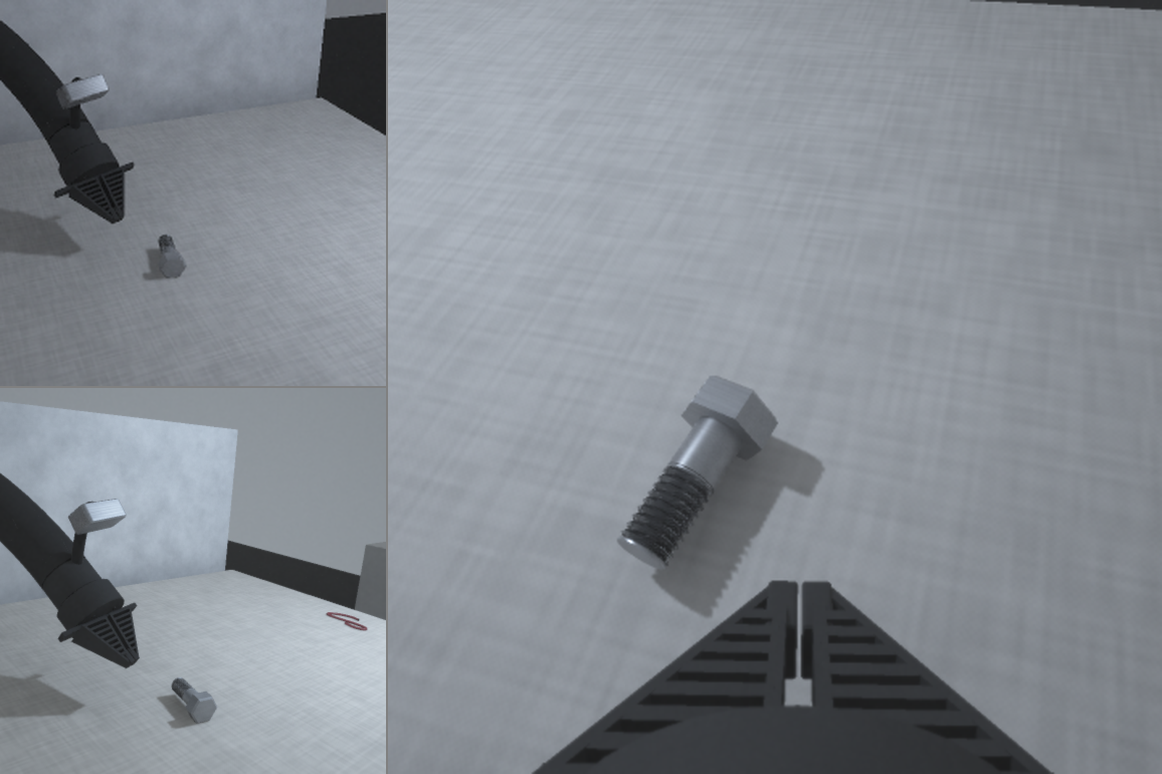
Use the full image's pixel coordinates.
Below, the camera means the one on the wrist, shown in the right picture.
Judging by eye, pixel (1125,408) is 24 centimetres from the camera.
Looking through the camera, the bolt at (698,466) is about 21 centimetres away.
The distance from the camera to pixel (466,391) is 27 centimetres.
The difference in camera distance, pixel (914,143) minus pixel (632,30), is -11 centimetres.
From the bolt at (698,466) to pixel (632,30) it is 40 centimetres.
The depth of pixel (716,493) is 23 centimetres.
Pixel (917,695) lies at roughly 11 centimetres from the camera.
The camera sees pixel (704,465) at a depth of 21 centimetres.
